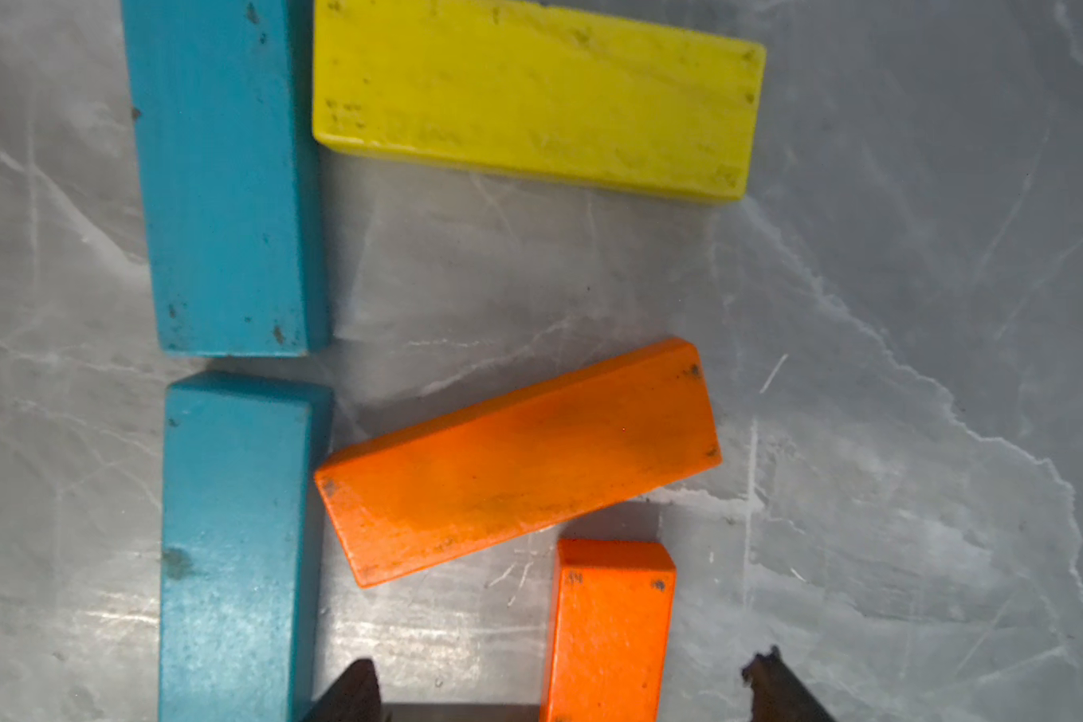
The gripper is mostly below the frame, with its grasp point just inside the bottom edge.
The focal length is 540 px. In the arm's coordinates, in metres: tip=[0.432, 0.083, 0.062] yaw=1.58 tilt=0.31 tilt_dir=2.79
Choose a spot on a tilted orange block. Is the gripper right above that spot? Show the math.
Tilted orange block: at (523, 463)
Where the gripper would land: (554, 577)
Offset right in the picture ≈ -0.007 m
Offset up in the picture ≈ 0.028 m
Picture right, in the arm's axes = (cos(yaw), sin(yaw)) = (cos(1.58), sin(1.58)) = (-0.009, 1.000)
Picture up, in the arm's axes = (-sin(yaw), cos(yaw)) = (-1.000, -0.009)
Move = offset right × picture right + offset up × picture up = -0.007 × (-0.009, 1.000) + 0.028 × (-1.000, -0.009) = (-0.028, -0.007) m
Goal = tip + move = (0.432, 0.083) + (-0.028, -0.007) = (0.404, 0.076) m
Distance to move = √((-0.028)² + (-0.007)²) = 0.029 m
Lined up (within 0.02 m)? 0.029 ≥ 0.02, so no
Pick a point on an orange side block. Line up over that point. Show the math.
Orange side block: at (606, 704)
Where the gripper would land: (554, 577)
Offset right in the picture ≈ 0.014 m
Offset up in the picture ≈ -0.034 m
Picture right, in the arm's axes = (cos(yaw), sin(yaw)) = (cos(1.58), sin(1.58)) = (-0.009, 1.000)
Picture up, in the arm's axes = (-sin(yaw), cos(yaw)) = (-1.000, -0.009)
Move = offset right × picture right + offset up × picture up = 0.014 × (-0.009, 1.000) + (-0.034) × (-1.000, -0.009) = (0.034, 0.014) m
Goal = tip + move = (0.432, 0.083) + (0.034, 0.014) = (0.466, 0.097) m
Distance to move = √(0.034² + 0.014²) = 0.037 m
Already lined up (within 0.02 m)? 0.037 ≥ 0.02, so no
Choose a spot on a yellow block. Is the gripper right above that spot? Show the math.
Yellow block: at (531, 82)
Where the gripper would land: (554, 577)
Offset right in the picture ≈ -0.005 m
Offset up in the picture ≈ 0.103 m
Picture right, in the arm's axes = (cos(yaw), sin(yaw)) = (cos(1.58), sin(1.58)) = (-0.009, 1.000)
Picture up, in the arm's axes = (-sin(yaw), cos(yaw)) = (-1.000, -0.009)
Move = offset right × picture right + offset up × picture up = -0.005 × (-0.009, 1.000) + 0.103 × (-1.000, -0.009) = (-0.103, -0.006) m
Goal = tip + move = (0.432, 0.083) + (-0.103, -0.006) = (0.329, 0.077) m
Distance to move = √((-0.103)² + (-0.006)²) = 0.103 m
Lined up (within 0.02 m)? 0.103 ≥ 0.02, so no
